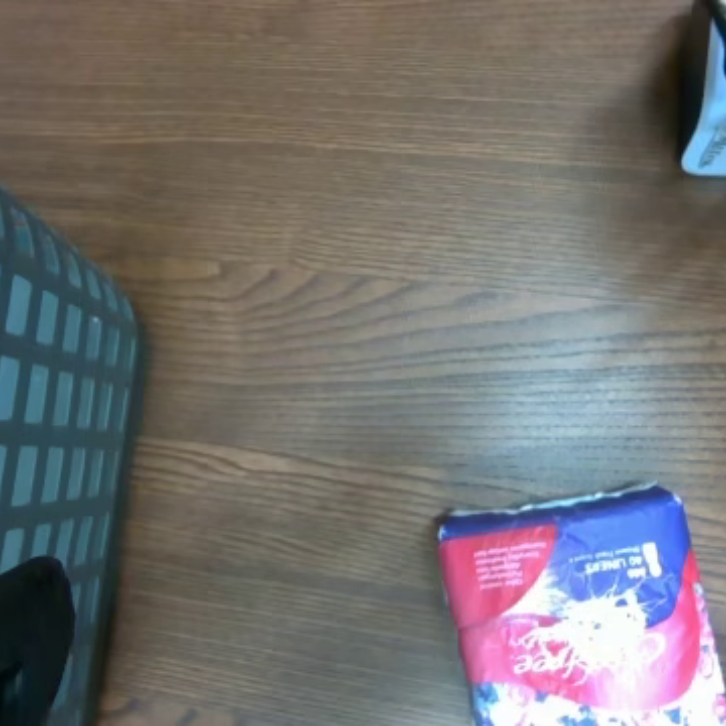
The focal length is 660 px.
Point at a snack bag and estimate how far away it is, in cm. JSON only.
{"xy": [569, 573], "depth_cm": 34.4}
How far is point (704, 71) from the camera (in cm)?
38.6
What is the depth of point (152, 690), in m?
0.410
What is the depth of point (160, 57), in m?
0.483
